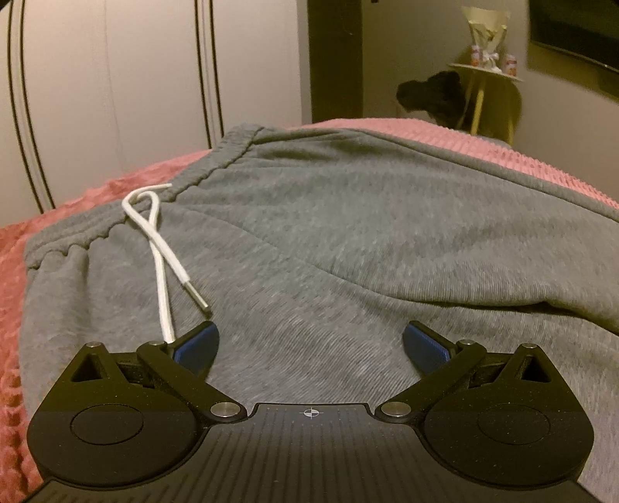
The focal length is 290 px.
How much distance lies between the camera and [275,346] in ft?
0.437

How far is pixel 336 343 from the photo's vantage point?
0.133 meters

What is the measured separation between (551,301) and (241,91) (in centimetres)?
123.5

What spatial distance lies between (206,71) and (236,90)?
6.11 inches

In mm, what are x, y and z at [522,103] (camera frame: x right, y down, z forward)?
(1264, -910, 1207)

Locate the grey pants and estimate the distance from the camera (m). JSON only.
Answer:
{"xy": [348, 240], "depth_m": 0.201}

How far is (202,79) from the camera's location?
0.926m

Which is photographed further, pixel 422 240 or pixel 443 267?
pixel 422 240

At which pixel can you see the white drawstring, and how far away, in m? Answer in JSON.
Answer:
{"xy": [160, 247], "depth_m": 0.167}

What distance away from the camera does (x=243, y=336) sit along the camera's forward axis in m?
0.138

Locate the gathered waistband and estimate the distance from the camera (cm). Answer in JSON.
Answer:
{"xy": [128, 216], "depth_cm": 20.4}

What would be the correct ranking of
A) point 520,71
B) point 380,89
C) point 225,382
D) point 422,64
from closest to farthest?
1. point 225,382
2. point 520,71
3. point 422,64
4. point 380,89

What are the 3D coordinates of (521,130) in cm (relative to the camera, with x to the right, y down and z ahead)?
(127.6, -75.4, 129.6)

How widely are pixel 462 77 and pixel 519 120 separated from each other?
0.446 metres

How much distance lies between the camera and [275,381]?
11.9 cm

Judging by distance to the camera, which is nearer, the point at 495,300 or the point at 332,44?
the point at 495,300

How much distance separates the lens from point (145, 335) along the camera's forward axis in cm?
13.4

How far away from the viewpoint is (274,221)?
22.2 cm

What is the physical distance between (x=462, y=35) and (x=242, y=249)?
6.682ft

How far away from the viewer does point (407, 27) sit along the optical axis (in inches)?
61.11
